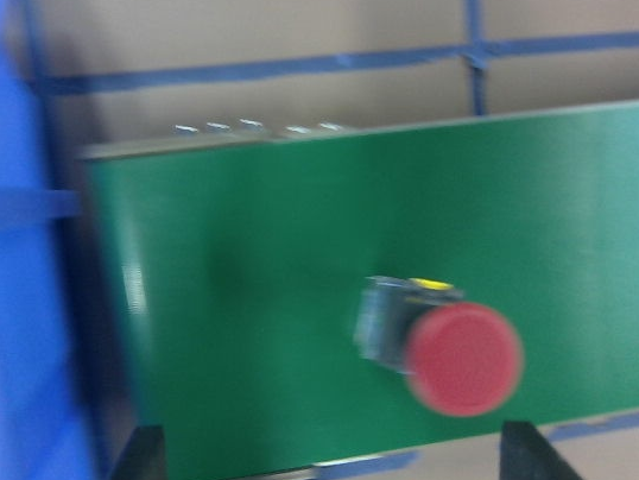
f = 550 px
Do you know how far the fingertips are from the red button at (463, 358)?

Close to 8 cm.

